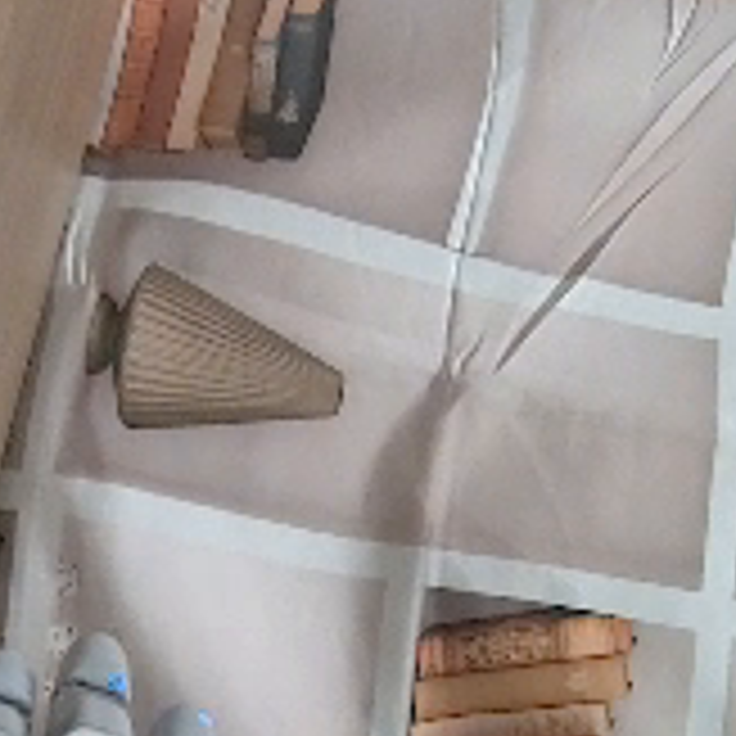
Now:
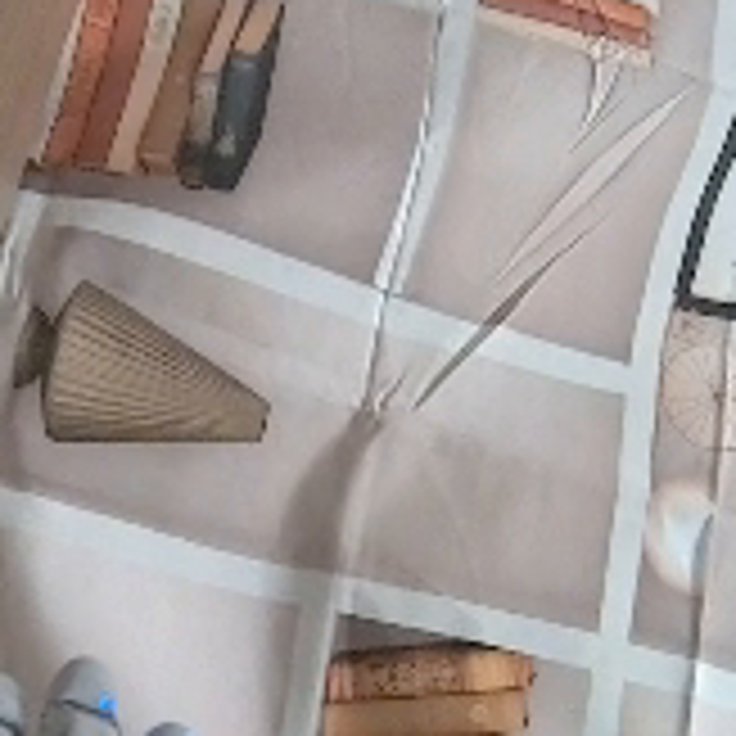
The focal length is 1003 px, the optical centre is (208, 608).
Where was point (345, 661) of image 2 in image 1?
[435, 635]
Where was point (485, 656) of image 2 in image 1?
[581, 622]
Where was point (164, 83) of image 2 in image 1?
[221, 53]
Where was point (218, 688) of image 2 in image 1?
[306, 669]
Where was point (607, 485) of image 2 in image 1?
[704, 436]
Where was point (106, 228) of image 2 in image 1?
[170, 207]
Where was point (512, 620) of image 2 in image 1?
[609, 584]
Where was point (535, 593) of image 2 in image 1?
[631, 554]
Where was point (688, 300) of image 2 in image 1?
out of view
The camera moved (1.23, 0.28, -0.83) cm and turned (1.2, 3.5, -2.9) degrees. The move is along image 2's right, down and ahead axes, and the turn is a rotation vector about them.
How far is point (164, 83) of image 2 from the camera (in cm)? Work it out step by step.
Same point in image 1: (221, 53)
Lens distortion: small, but non-square pixels can throw off triangulation
Depth ≈ 54.2 cm
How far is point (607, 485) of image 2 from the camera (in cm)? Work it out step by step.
Same point in image 1: (704, 436)
Lens distortion: small, but non-square pixels can throw off triangulation
Depth ≈ 54.5 cm
